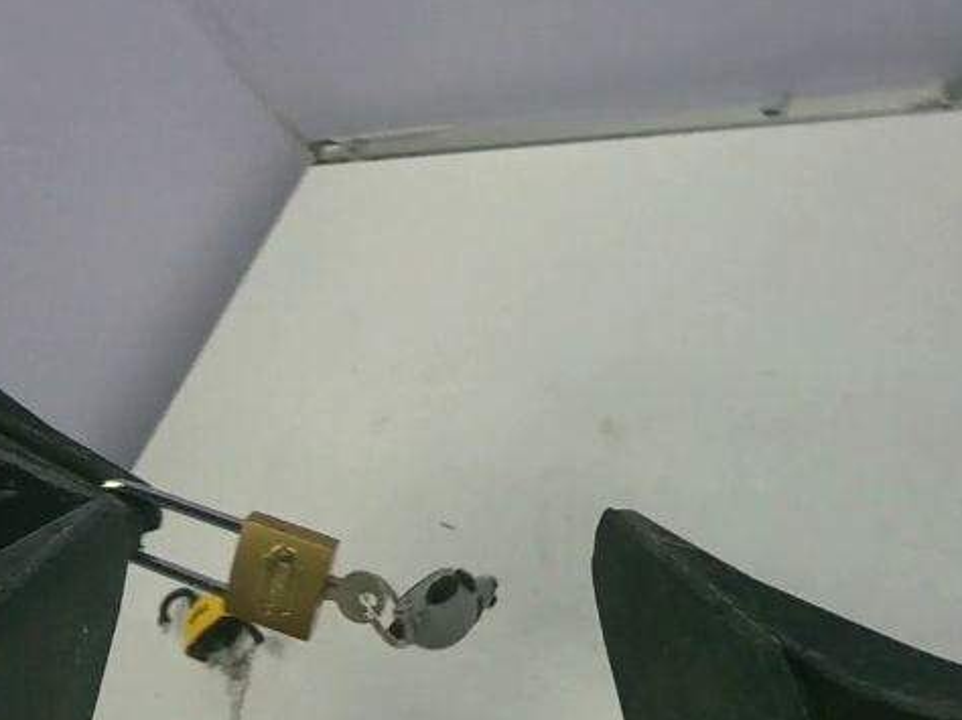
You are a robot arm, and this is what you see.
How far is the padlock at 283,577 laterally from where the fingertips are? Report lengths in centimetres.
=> Should be 2.2 centimetres left.
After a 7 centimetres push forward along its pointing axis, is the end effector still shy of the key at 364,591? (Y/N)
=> N
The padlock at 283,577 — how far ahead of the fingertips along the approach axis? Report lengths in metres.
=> 0.037 metres from the fingertips.
